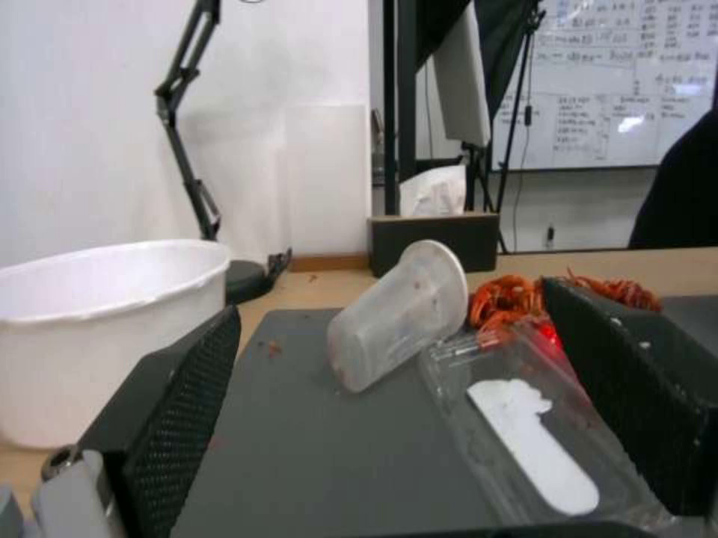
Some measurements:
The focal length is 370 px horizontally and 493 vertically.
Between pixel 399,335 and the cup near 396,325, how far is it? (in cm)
Best guess: 0.8 centimeters.

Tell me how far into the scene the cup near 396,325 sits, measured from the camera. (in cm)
Looks like 34.2 centimeters.

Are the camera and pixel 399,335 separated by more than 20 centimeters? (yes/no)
Yes

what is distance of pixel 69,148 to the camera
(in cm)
The camera is 70.9 centimeters from pixel 69,148.

